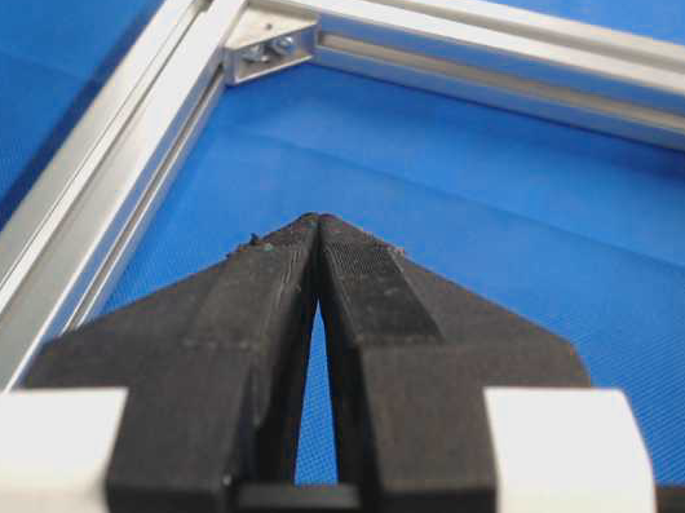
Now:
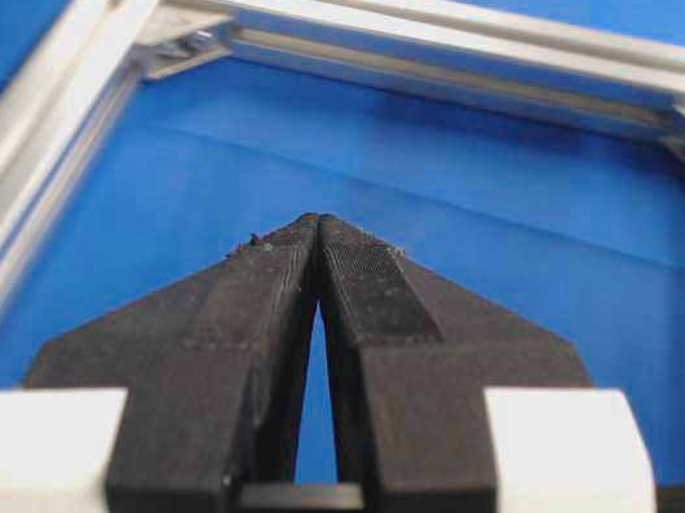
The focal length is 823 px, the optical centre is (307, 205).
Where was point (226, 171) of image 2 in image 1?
[309, 177]
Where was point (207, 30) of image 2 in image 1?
[290, 35]
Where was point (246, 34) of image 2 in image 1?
[329, 40]
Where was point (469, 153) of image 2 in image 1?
[550, 165]
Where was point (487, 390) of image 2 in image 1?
on the gripper
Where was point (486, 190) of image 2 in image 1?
[567, 204]
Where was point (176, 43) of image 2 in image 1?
[260, 47]
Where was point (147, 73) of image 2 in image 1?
[234, 77]
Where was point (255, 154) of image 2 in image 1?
[337, 161]
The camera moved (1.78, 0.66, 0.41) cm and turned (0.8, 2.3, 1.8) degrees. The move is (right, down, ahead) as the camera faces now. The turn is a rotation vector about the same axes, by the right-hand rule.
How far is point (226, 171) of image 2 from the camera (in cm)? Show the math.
Same point in image 1: (309, 177)
Lens distortion: small
Without the rotation = (309, 177) rotated by (-0.8, -2.3, -1.8) degrees = (275, 189)
Parallax in x = 275 - 226 = 49 px
Pixels from centre = 275 - 307 = -32 px
Depth = (focal length * move right - pixels from centre * move ahead) / parallax = (823 * 1.78 - (-32) * 0.41) / 49 = (1464.94 - (-13.12)) / 49 = 1478.06 / 49 = 30.2 cm
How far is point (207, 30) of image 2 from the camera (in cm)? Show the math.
Same point in image 1: (290, 35)
Lens distortion: small
Without the rotation = (290, 35) rotated by (-0.8, -2.3, -1.8) degrees = (252, 48)
Parallax in x = 252 - 207 = 45 px
Pixels from centre = 252 - 307 = -55 px
Depth = (focal length * move right - pixels from centre * move ahead) / parallax = (823 * 1.78 - (-55) * 0.41) / 45 = (1464.94 - (-22.55)) / 45 = 1487.49 / 45 = 33.1 cm
